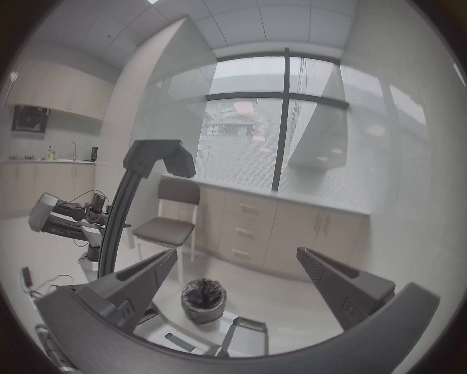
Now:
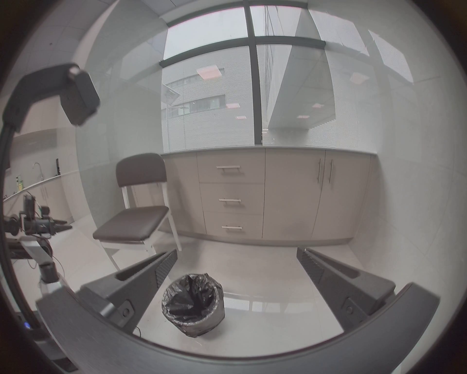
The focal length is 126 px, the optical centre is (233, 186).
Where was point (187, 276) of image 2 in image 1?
[203, 279]
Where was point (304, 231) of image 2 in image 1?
[297, 267]
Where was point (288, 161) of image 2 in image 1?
[294, 211]
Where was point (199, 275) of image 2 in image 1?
[211, 281]
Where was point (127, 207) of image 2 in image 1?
[159, 215]
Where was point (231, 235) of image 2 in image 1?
[237, 258]
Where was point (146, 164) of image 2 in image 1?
[186, 188]
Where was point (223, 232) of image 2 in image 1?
[231, 254]
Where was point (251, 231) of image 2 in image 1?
[254, 258]
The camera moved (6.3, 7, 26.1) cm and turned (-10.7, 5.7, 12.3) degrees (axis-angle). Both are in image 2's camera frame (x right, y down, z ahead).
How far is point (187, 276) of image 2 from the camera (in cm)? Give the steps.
Same point in image 1: (203, 279)
Lens distortion: too large to triangulate
Estimated depth ≈ 47.1 cm
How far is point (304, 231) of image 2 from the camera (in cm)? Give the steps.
Same point in image 1: (297, 267)
Lens distortion: too large to triangulate
Estimated depth ≈ 82.0 cm
